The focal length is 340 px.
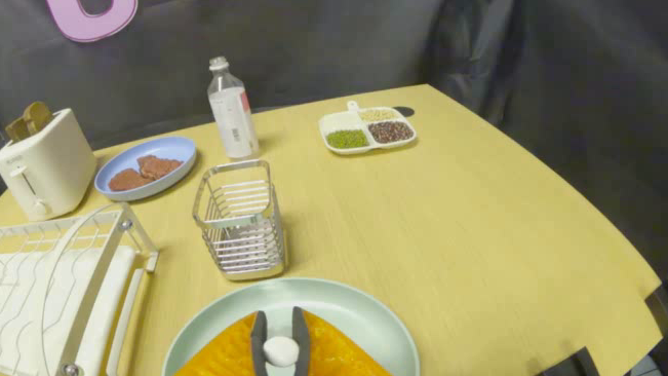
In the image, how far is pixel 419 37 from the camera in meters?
0.755

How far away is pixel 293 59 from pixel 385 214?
0.547 meters

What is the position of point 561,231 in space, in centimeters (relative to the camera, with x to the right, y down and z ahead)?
(28.7, 6.1, 34.5)

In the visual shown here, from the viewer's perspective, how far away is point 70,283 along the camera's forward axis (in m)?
0.326

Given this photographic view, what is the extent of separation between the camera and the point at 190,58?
0.707m

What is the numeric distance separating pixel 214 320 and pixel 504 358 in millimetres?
272

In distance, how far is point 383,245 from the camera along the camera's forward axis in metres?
0.374

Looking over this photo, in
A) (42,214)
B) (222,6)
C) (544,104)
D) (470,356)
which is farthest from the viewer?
(544,104)

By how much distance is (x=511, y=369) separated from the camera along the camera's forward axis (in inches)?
9.01

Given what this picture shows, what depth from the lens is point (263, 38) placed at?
71.6 centimetres

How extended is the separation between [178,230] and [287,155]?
0.763 ft

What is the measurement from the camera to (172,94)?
2.465ft

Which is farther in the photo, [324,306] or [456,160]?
[456,160]

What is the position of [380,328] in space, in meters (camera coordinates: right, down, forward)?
(0.044, 0.138, 0.267)

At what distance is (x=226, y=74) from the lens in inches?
19.15

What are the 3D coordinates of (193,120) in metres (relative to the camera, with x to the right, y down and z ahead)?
(-0.363, -0.204, 0.808)

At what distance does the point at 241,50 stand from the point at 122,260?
2.019 feet

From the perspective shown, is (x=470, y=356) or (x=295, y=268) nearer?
(x=470, y=356)

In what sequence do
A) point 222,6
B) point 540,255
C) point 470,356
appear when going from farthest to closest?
point 222,6, point 540,255, point 470,356

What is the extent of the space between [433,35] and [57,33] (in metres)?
0.990

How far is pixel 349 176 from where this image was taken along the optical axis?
495mm

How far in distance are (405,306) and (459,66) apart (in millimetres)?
788

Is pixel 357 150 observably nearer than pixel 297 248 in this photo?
No
